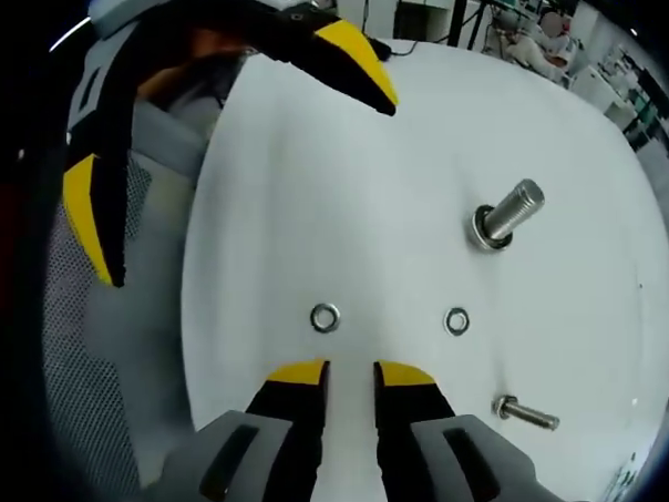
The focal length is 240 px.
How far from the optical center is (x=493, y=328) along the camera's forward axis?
0.429ft

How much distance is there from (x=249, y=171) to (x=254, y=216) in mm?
49

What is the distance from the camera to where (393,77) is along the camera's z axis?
22.7 cm

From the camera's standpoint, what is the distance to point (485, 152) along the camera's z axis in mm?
180

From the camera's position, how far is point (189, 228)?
178 millimetres

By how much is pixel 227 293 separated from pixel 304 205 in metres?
0.086

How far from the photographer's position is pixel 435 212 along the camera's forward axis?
0.534 ft

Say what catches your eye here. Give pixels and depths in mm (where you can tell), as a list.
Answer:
- small upright bolt (523,413)
- large bolt (506,213): 111 mm

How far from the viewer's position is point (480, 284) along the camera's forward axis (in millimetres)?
142

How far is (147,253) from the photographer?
0.171 metres

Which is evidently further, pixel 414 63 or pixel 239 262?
pixel 414 63

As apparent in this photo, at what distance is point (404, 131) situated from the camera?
7.55 inches

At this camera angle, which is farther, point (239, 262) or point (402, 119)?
point (402, 119)

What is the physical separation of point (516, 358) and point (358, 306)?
0.129 metres

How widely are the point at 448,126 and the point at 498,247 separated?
0.136m

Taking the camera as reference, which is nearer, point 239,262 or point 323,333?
point 323,333

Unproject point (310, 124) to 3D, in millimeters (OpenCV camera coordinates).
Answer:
(-24, -122, 203)

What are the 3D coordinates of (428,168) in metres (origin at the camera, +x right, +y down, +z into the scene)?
(0.077, -0.069, 0.176)
